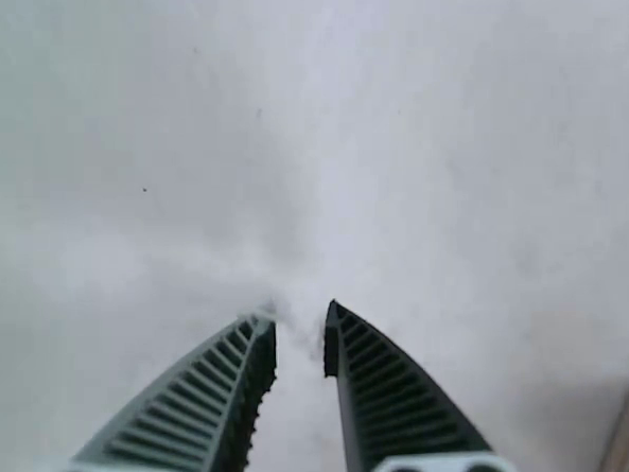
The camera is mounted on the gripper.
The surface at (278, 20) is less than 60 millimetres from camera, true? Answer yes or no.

No.

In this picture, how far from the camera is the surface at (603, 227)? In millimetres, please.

About 164 millimetres from the camera.

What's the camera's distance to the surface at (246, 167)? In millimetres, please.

Looks like 149 millimetres.

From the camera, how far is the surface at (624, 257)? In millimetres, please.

Around 168 millimetres.

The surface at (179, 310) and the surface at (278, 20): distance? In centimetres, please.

The distance is about 9.8 centimetres.

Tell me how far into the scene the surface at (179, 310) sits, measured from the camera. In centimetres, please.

About 16.4 centimetres from the camera.

